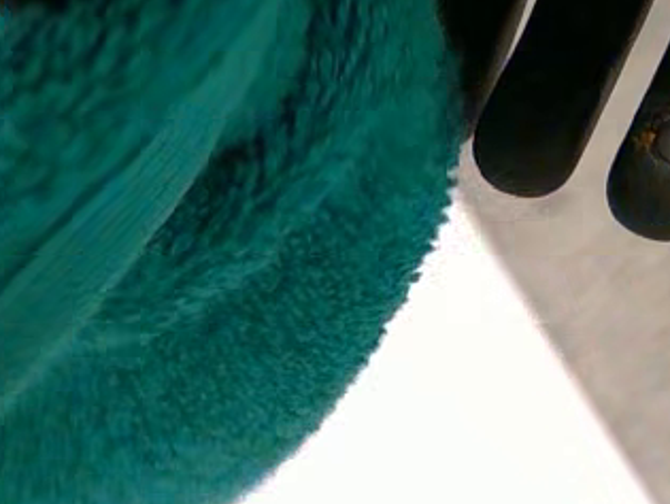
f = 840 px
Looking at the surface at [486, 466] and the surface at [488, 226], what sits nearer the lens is the surface at [486, 466].
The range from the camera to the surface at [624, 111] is 65.8 centimetres.
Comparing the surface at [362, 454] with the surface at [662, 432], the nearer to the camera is the surface at [362, 454].
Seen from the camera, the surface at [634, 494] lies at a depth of 68.0 centimetres.
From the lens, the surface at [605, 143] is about 67.1 centimetres away.
